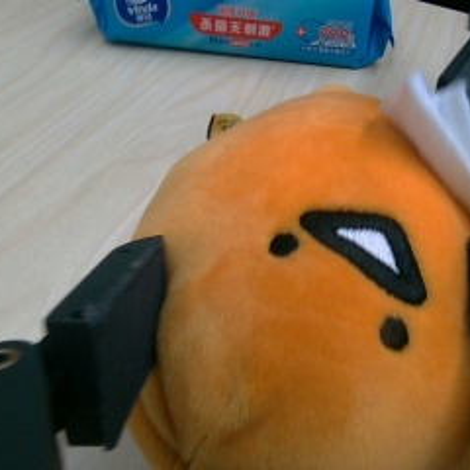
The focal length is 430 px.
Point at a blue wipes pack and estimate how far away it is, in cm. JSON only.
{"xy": [314, 32], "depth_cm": 28.8}
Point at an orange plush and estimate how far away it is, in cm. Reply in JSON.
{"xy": [320, 373], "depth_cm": 7.2}
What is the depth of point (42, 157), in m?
0.221
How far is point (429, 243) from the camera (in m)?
0.086
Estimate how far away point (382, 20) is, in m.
0.292
